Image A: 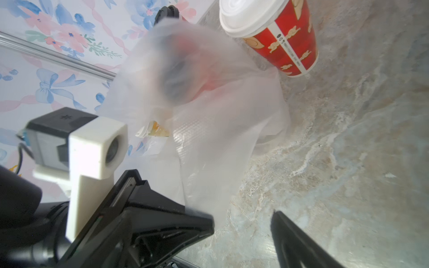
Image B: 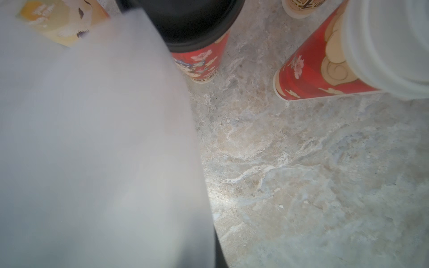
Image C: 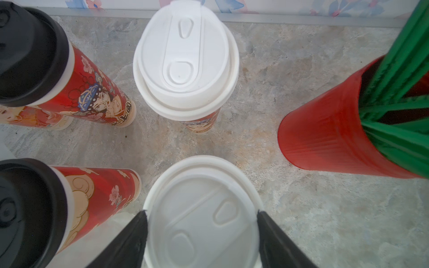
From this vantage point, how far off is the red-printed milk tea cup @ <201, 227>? about 10 cm
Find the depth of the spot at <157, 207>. about 11 cm
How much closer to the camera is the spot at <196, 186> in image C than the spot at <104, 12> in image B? 10 cm
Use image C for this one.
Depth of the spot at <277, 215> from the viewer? about 26 cm
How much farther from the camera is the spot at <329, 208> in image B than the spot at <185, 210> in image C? 16 cm
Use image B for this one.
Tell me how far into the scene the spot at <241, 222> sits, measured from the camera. about 28 cm
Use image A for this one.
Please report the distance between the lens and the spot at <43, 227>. about 13 cm
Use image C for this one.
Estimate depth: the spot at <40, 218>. about 11 cm
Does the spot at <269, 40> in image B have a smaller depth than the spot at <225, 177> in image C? no
